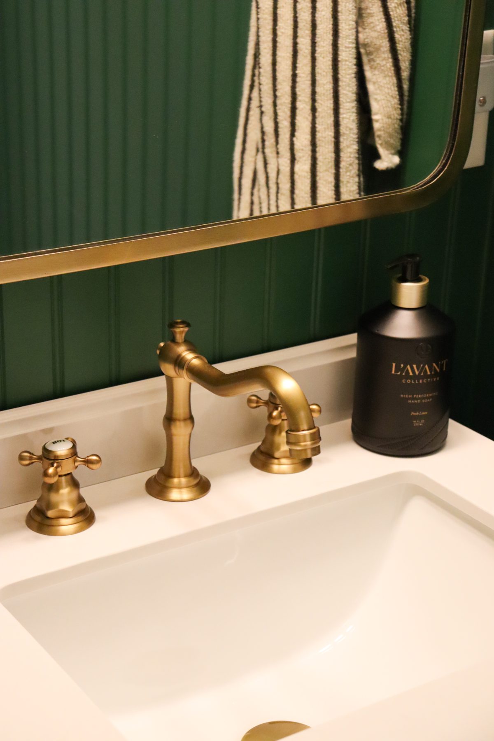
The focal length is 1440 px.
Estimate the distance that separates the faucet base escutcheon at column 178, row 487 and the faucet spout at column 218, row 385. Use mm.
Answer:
123 millimetres
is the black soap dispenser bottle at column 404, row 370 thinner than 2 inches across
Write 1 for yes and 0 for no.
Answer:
0
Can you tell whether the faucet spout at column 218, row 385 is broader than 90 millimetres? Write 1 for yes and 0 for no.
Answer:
1
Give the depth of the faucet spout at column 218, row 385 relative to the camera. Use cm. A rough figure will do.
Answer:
122 centimetres
